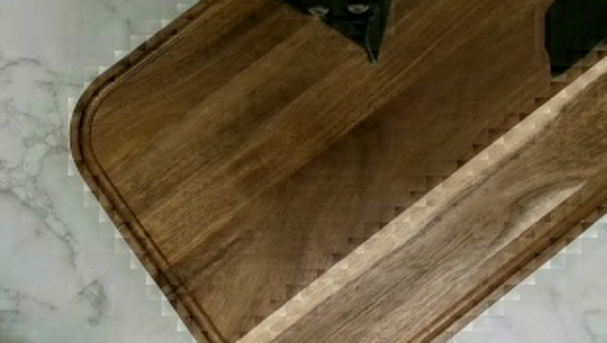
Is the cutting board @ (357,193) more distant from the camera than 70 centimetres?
Nope
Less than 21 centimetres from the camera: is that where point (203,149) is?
Nope
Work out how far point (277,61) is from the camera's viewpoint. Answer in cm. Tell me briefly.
The distance between the lens and point (277,61) is 46.5 centimetres.
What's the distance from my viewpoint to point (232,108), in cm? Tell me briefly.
Point (232,108) is at a depth of 46.3 centimetres.
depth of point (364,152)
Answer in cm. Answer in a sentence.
From the viewpoint of this photo, point (364,152) is 44.7 centimetres away.
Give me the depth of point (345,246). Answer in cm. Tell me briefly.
The depth at point (345,246) is 43.8 centimetres.
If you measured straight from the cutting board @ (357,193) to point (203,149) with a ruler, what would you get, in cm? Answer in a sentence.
The distance of the cutting board @ (357,193) from point (203,149) is about 12.1 centimetres.
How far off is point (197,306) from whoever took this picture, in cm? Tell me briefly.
Point (197,306) is at a depth of 44.3 centimetres.
